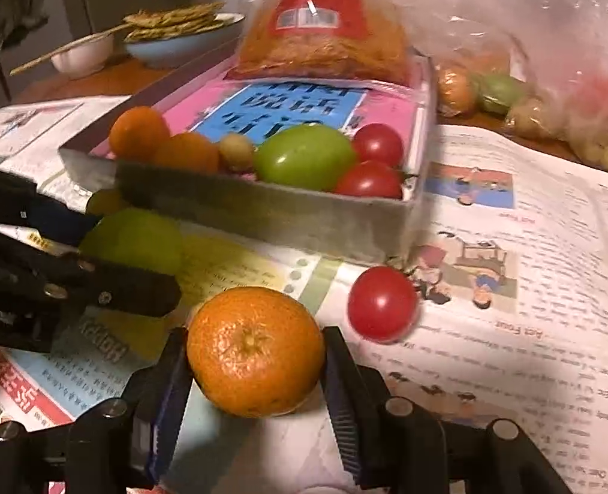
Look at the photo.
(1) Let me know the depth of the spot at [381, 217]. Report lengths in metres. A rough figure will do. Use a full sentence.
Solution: The spot at [381, 217] sits 0.15m from the camera.
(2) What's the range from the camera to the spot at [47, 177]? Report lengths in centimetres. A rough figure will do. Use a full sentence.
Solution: Along the camera's viewing axis, the spot at [47, 177] is 25cm out.
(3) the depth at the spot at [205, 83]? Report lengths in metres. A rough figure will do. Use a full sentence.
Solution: Looking through the camera, the spot at [205, 83] is about 0.34m away.
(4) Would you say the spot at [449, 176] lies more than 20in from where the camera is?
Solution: Nope
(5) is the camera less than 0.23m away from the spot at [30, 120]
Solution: Nope
